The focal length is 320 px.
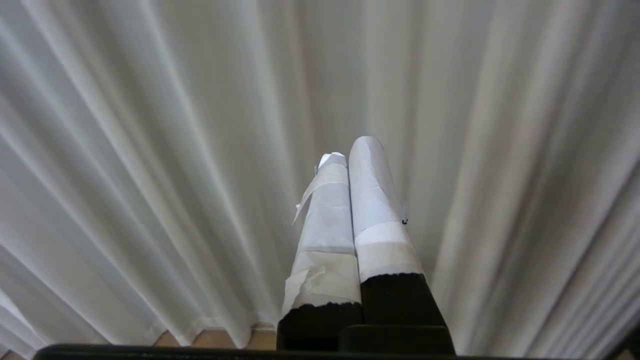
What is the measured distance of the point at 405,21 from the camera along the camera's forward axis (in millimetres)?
435

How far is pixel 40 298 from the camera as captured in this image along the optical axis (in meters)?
0.984

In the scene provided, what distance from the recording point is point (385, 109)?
0.509 m

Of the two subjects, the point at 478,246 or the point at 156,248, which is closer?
the point at 478,246

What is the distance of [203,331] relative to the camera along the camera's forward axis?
46.09 inches

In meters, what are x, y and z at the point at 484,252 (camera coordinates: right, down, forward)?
(0.281, 0.123, 0.553)

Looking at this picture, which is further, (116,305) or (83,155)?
(116,305)

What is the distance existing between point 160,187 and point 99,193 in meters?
0.191

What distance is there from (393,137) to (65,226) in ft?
2.802

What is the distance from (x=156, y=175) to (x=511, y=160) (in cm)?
65.1

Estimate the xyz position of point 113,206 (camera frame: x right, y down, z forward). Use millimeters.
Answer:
(-508, 61, 778)

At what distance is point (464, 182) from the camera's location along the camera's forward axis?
1.745 feet

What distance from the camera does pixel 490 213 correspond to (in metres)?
0.510

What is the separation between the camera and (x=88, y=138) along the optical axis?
2.130ft

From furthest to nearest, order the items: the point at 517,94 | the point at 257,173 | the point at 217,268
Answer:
1. the point at 217,268
2. the point at 257,173
3. the point at 517,94

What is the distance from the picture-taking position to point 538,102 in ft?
1.297

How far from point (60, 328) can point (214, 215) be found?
77.6 centimetres

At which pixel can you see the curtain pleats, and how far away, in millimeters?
(175, 150), 667 millimeters
